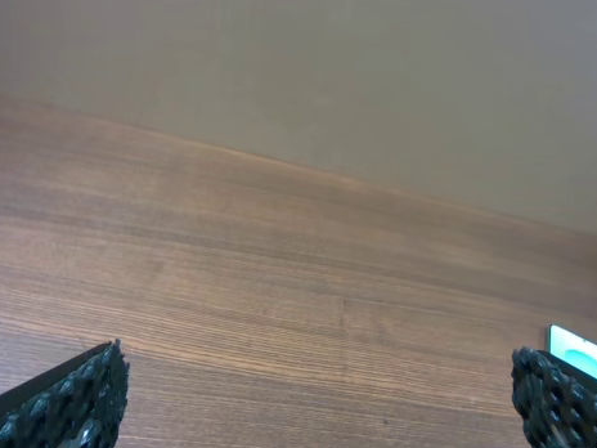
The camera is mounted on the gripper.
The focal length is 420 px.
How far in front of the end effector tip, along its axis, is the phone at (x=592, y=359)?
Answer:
around 22.7 centimeters
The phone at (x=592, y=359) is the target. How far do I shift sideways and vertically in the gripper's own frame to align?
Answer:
25.3 centimeters to the right, 22.1 centimeters down
